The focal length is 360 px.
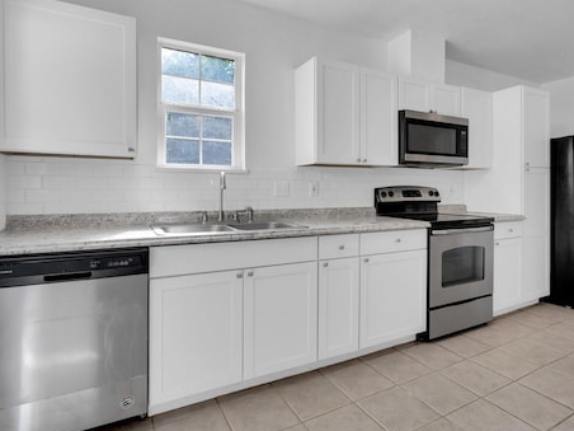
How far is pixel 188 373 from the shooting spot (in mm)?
1989

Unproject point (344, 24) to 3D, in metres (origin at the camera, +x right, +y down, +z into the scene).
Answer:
(0.51, -1.66, 3.03)

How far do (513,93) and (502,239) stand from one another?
57.2 inches

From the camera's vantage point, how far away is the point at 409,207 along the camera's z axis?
11.3 ft

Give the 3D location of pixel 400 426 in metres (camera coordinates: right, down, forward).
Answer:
(0.59, 1.07, 1.82)

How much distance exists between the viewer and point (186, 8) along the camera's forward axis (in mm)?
2588

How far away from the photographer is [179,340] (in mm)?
1955

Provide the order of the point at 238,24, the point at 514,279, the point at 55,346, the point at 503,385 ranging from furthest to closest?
the point at 514,279, the point at 238,24, the point at 503,385, the point at 55,346

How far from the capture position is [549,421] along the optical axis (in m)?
1.79

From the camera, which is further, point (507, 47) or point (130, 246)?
point (507, 47)

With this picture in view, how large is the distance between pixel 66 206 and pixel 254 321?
135 centimetres

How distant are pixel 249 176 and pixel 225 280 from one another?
1018 mm

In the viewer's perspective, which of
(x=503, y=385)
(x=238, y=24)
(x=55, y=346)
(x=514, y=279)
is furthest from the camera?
(x=514, y=279)

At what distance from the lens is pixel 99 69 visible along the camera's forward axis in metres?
2.05

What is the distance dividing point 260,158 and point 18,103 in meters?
1.48

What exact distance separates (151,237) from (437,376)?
1930 mm

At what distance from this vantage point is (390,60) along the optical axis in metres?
3.33

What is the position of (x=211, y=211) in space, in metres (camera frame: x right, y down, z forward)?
(-0.54, -0.03, 2.67)

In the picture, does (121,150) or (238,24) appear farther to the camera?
(238,24)

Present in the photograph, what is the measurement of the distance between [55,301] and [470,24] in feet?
11.7

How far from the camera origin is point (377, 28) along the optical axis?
10.1ft

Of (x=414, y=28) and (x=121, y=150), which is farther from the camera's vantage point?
(x=414, y=28)

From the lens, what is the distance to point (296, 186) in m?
2.98
